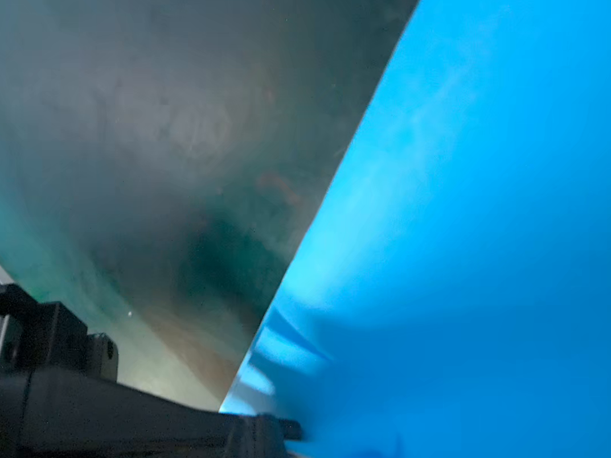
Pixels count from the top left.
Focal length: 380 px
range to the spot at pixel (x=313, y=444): 13cm.
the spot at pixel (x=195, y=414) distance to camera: 10cm.
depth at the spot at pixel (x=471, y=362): 9cm.
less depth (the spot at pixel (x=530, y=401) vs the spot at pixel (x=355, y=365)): The spot at pixel (x=530, y=401).
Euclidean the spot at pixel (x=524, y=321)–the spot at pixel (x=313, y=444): 8cm.
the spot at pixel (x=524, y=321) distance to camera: 8cm.
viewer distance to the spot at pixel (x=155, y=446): 9cm.
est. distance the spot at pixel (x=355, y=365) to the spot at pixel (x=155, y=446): 6cm.
